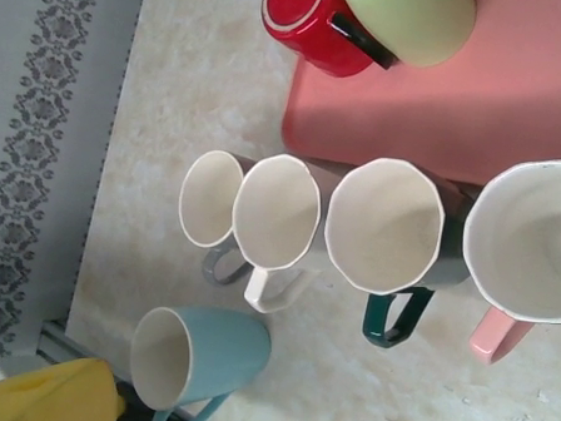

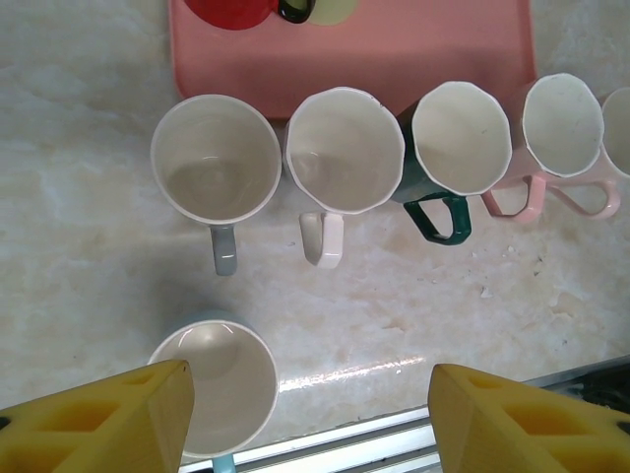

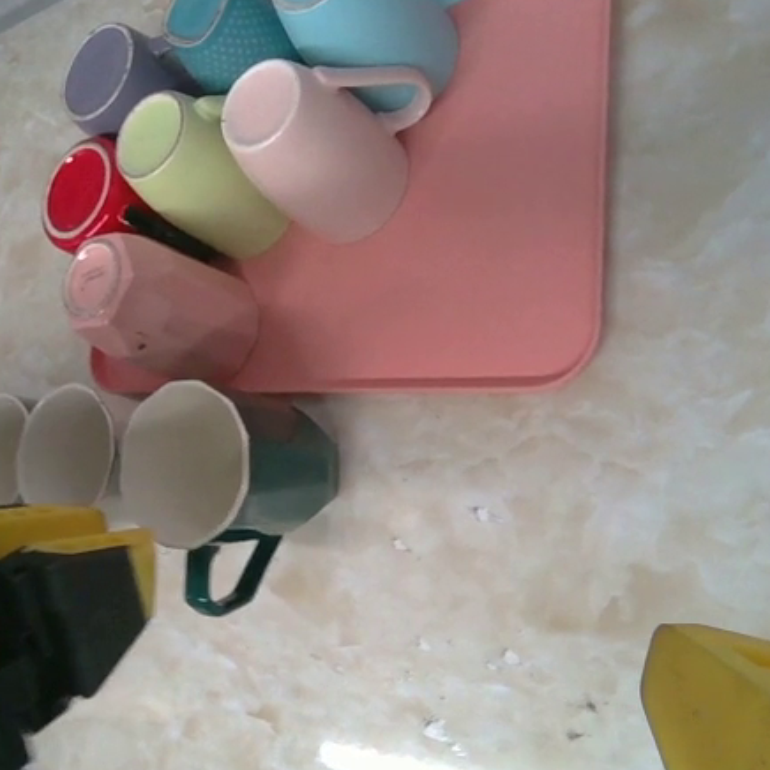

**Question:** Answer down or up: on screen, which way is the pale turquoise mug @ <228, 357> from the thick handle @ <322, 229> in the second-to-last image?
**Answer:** down

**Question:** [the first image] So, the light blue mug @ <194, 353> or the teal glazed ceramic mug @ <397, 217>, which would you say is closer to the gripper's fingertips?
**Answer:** teal glazed ceramic mug

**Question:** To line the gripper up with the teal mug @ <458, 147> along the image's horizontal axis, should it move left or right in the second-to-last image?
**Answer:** right

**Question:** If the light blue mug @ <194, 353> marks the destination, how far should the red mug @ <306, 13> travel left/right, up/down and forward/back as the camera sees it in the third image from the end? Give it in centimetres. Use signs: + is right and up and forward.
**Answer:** (-8.8, -27.4, -0.8)

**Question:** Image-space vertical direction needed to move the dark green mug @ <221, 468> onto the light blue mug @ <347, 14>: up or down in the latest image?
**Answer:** up

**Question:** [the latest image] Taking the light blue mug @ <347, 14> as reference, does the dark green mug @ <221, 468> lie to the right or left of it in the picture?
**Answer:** left

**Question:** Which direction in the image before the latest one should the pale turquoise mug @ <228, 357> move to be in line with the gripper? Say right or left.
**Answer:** right

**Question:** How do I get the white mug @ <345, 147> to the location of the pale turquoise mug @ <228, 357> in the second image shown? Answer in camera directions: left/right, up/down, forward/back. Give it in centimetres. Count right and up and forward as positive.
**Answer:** (-9.8, -17.7, 1.0)

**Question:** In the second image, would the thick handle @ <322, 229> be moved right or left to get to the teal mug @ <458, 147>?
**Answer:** right

